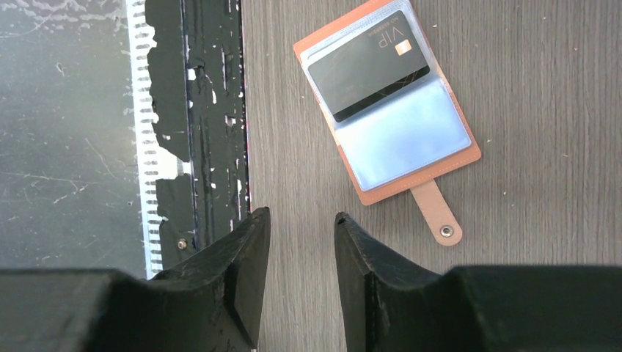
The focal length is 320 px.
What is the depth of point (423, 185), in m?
0.270
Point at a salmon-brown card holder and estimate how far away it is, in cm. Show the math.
Position in the image: (385, 97)
Edge pixels: (340, 155), (457, 101)
Apparent size = √((457 - 340)² + (155 - 101)²) = 129 px
Actual size ≈ 10.3 cm
Depth = focal length × actual size / apparent size = 320 × 10.3 / 129 = 25.6 cm
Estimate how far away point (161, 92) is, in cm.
32.5
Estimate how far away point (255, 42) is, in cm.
29.9
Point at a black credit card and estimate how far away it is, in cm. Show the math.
Position in the image: (376, 64)
Edge pixels: (320, 93), (415, 40)
Apparent size = √((415 - 320)² + (93 - 40)²) = 109 px
Actual size ≈ 8.5 cm
Depth = focal length × actual size / apparent size = 320 × 8.5 / 109 = 25.0 cm
